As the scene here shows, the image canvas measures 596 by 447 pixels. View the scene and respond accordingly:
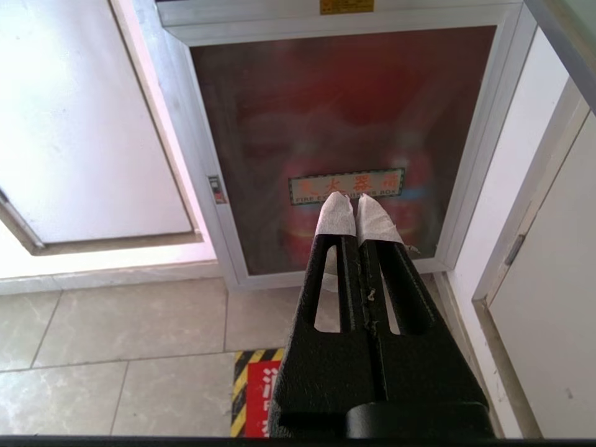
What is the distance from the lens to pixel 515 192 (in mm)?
824

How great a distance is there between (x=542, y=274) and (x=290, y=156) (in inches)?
23.26

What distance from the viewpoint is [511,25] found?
695 millimetres

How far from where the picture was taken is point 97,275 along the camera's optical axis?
1458 millimetres

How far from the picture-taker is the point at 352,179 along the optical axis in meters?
0.954

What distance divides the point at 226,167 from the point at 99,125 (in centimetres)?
41.4

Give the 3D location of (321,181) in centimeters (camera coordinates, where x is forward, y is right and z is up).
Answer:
(95.6, 5.8, 10.0)

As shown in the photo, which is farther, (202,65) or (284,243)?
(284,243)

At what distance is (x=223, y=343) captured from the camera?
4.320 feet

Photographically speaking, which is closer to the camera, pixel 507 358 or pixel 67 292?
pixel 507 358

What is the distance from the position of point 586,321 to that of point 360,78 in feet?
1.985

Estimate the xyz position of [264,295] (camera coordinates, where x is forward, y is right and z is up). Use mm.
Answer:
(1413, -116, -251)

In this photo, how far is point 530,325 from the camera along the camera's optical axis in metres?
0.867

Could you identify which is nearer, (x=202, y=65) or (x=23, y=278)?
(x=202, y=65)

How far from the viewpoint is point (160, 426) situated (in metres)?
1.141

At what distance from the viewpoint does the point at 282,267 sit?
118.5 cm

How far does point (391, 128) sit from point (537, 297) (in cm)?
48.1
